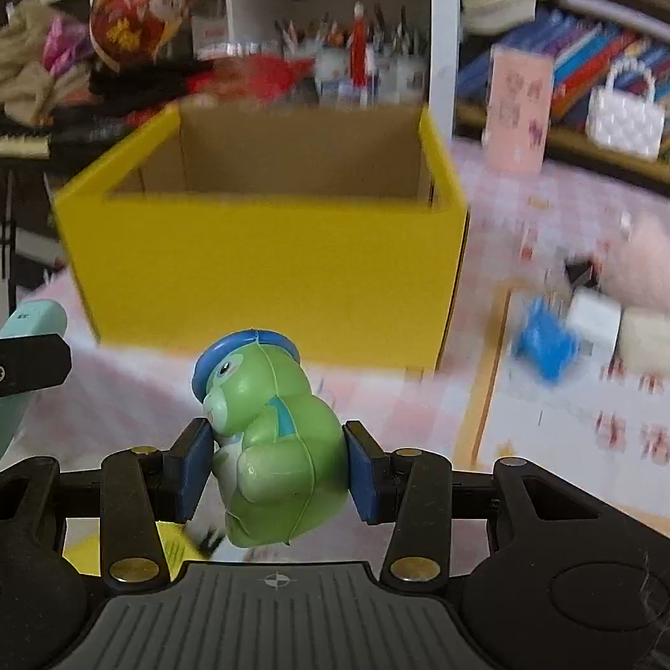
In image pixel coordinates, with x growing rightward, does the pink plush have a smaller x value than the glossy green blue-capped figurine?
No

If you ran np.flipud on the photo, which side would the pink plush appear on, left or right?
Right

